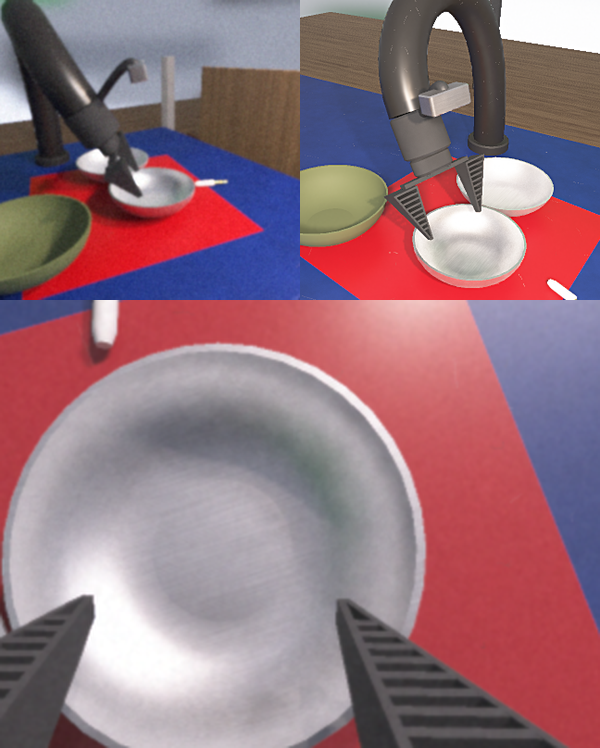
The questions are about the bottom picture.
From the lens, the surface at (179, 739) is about 19.3 cm away.
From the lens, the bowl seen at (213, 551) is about 22.8 cm away.
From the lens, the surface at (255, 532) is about 22.9 cm away.
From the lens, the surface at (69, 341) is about 24.4 cm away.
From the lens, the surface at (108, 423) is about 21.2 cm away.
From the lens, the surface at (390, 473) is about 20.1 cm away.
